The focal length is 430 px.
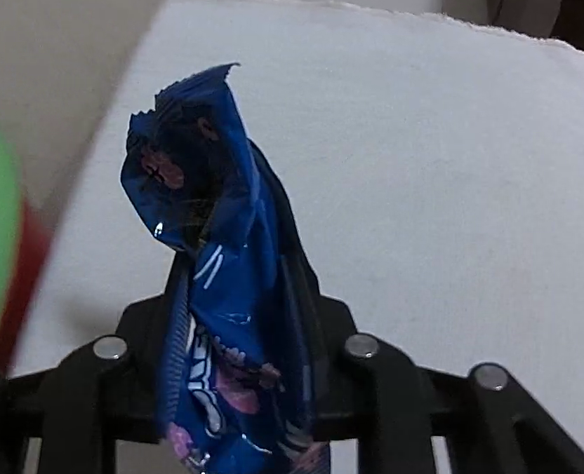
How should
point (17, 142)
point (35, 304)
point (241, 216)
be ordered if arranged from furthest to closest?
point (17, 142) > point (35, 304) > point (241, 216)

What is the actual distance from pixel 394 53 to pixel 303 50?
70 millimetres

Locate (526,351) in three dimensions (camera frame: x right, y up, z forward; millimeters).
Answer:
(134, -70, 216)

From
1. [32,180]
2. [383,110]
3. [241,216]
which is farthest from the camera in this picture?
[32,180]

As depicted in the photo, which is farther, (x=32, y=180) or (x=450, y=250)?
(x=32, y=180)

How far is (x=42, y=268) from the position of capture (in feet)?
0.73

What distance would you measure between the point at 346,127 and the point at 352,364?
21.3 centimetres

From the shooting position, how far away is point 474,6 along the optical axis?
102.7cm

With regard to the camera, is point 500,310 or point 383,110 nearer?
point 500,310

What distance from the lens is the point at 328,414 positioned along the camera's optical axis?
7.2 centimetres

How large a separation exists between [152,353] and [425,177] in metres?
0.22

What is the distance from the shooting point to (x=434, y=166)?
0.26m

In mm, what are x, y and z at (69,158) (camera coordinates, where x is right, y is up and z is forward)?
(-386, 127, 673)

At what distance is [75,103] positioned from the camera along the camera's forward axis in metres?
0.63

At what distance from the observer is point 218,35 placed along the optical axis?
0.976ft

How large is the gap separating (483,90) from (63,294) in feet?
1.03

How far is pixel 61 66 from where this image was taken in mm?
561

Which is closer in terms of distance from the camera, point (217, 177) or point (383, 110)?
point (217, 177)

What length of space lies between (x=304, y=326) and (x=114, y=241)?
0.17 metres

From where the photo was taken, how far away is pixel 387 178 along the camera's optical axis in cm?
25.6

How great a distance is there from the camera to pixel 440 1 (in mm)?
1025

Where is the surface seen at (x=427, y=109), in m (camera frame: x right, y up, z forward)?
(0.095, 0.085, 0.279)
